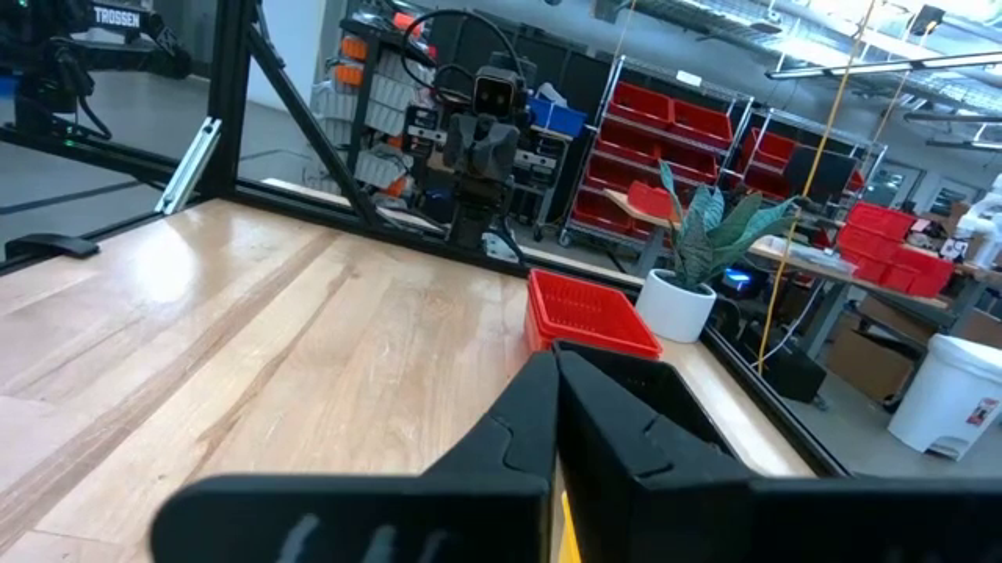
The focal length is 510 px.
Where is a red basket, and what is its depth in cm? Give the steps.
Position in the image: (637, 103)
Edge pixels: (612, 96), (671, 116)
Size in pixels = √((671 − 612)² + (116 − 96)²) = 62 px
Actual size ≈ 47.1 cm
Depth = focal length × actual size ÷ size in pixels = 510 × 47.1 ÷ 62 = 387.4 cm
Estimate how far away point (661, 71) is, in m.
3.90
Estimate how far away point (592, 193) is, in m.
3.91
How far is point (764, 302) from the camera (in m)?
3.32
